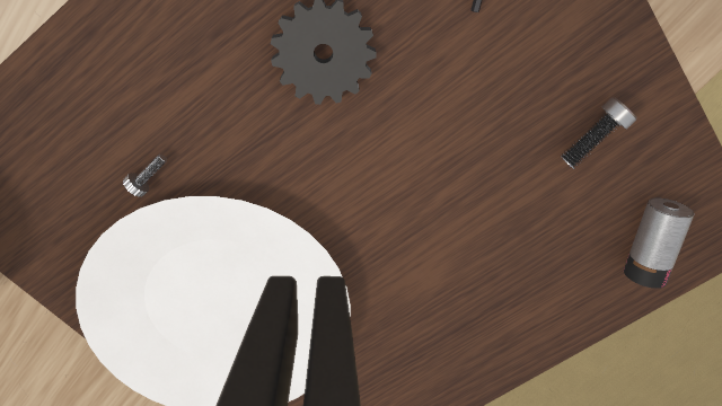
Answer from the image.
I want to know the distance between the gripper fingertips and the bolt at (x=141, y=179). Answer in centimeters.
The fingertips are 24.3 cm from the bolt at (x=141, y=179).
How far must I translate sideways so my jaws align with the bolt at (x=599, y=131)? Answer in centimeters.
It comes to 14.6 cm to the right.
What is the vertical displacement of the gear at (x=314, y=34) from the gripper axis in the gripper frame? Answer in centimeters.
I'd say 2.5 cm up.
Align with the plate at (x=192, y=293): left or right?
Left, no doubt.
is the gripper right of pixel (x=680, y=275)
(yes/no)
No.
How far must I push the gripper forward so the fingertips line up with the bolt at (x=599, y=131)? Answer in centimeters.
21.3 cm ahead.
